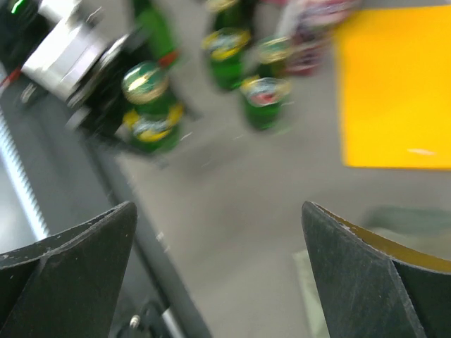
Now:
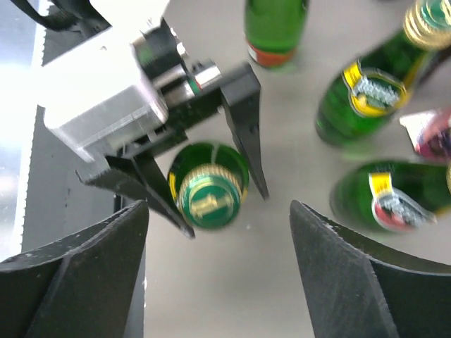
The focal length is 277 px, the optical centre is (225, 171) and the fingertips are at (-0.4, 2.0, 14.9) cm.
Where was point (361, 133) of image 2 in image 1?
[238, 72]
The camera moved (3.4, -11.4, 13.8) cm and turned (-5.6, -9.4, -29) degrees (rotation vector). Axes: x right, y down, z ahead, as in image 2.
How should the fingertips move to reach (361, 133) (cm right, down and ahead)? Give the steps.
Same point in image 1: (238, 72)
Lens distortion: small
Without the rotation = (238, 72) rotated by (5.6, 9.4, 29) degrees = (341, 69)
Disparity in y = 69 - 133 = -64 px
Pixels from centre = 69 - 171 = -102 px
Depth = (focal length * move down - pixels from centre * move ahead) / disparity = (277 * (-11.4) - (-102) * 13.8) / (-64) = (-3157.8 - (-1407.6)) / (-64) = -1750.2 / (-64) = 27.3 cm
Right of the camera = (x - centre x) * depth / focal length = (361 - 225) * 27.3 / 277 = 13.4 cm
Down from the camera = (y - centre y) * depth / focal length = (133 - 171) * 27.3 / 277 = -3.7 cm
Offset = (right, down, depth) - fingertips = (13.4, -3.7, 27.3) - (-0.4, 2.0, 14.9) = (13.8, -5.7, 12.4) cm
If I closed now, would that point be between the fingertips? no
